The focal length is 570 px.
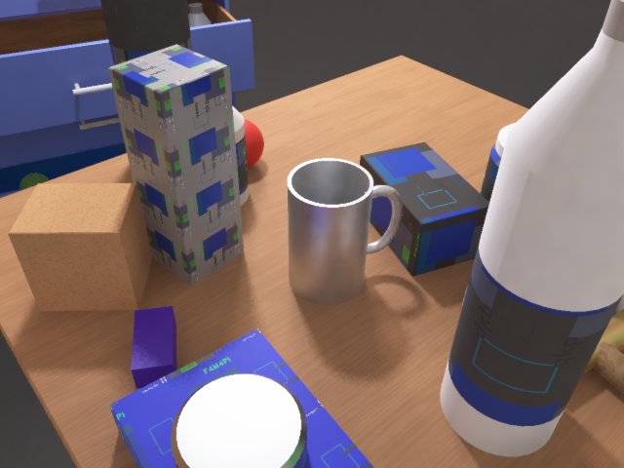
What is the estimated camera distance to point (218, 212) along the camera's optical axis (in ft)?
1.744

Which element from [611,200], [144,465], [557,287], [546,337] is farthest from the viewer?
[144,465]

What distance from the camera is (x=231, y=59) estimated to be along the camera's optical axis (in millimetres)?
1200

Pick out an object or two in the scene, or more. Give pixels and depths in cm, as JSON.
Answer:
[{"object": "mug", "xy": [332, 229], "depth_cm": 47.6}, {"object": "box", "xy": [427, 208], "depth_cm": 54.1}, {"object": "block", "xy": [153, 345], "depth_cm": 46.3}]

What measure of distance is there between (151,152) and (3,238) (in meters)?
0.239

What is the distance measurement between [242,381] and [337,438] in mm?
76

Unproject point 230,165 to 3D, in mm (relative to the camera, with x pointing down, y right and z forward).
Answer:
(-62, -73, 516)

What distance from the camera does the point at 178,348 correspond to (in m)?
0.492

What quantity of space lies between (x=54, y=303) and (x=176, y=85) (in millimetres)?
233

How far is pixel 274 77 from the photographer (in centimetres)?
245.5

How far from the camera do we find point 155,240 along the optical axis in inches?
21.85

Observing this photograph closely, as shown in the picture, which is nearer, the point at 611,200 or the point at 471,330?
the point at 611,200

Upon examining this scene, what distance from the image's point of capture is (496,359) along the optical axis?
1.200 feet

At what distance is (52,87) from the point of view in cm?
107.4

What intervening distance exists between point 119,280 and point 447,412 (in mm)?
294

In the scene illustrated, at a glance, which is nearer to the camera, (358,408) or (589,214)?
(589,214)

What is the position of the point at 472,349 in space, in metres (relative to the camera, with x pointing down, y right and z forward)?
(0.077, 0.107, 0.383)

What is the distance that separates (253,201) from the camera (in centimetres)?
65.8
